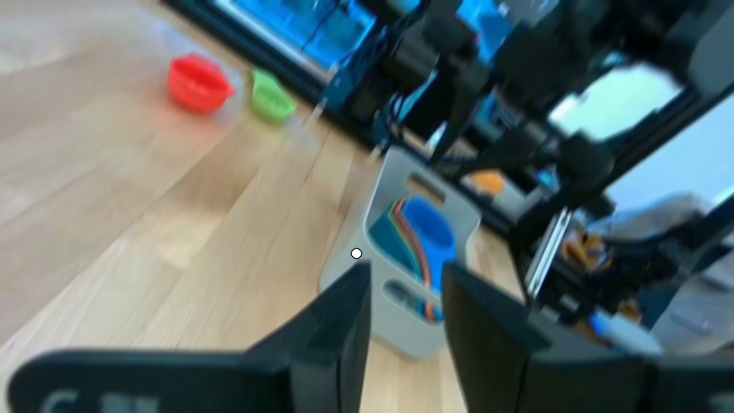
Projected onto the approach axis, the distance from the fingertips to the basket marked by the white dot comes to 16.3 cm.
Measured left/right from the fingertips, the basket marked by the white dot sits 2.2 cm to the left.
